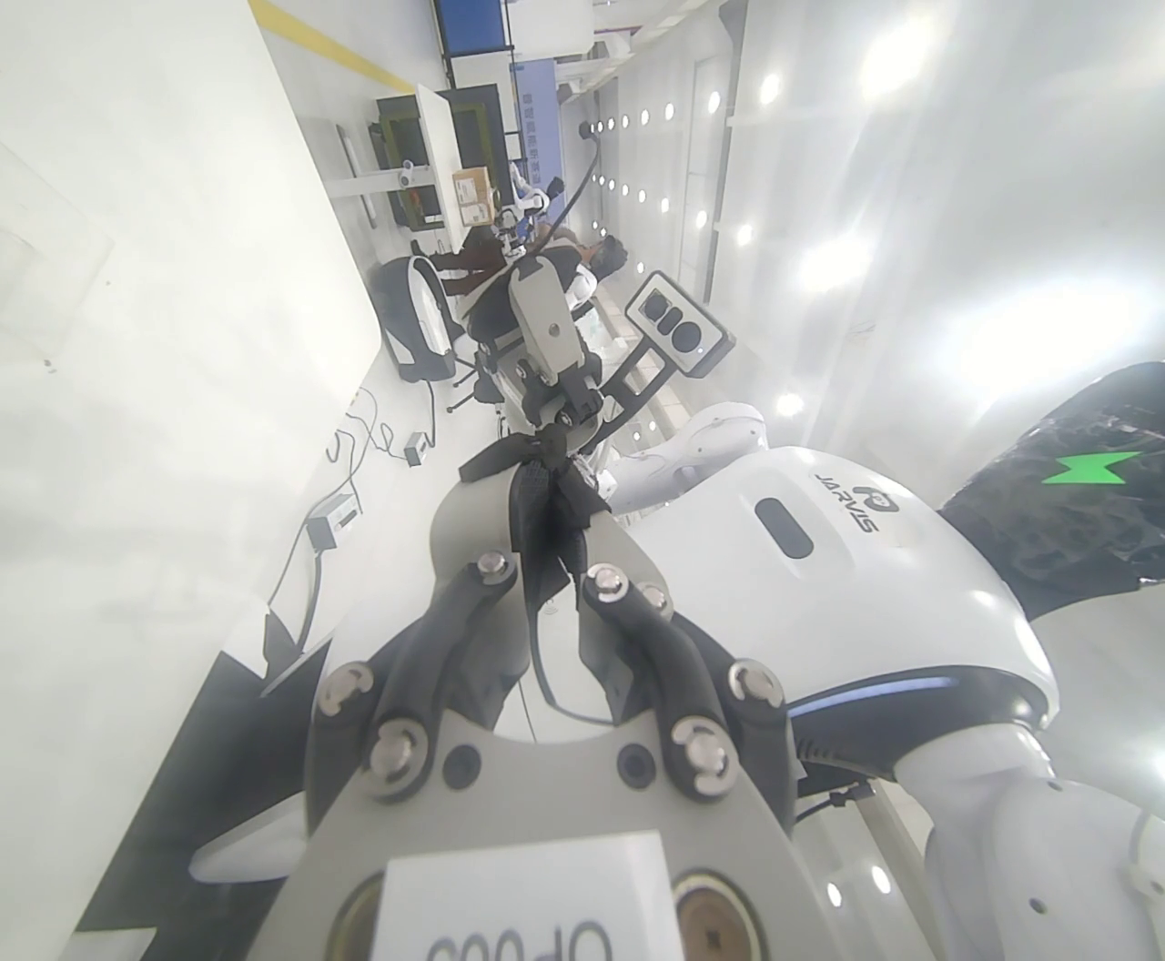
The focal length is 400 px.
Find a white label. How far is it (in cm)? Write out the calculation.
Location: (592, 899)
Edges: (382, 896), (671, 896)
Span in the image = 671 - 382 = 289 px
Actual span: about 3.4 cm
Distance = focal length * actual span / span in the image = 400 * 3.4 / 289 = 4.7 cm
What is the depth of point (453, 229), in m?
2.02
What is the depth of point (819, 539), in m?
0.33
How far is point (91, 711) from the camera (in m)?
0.23
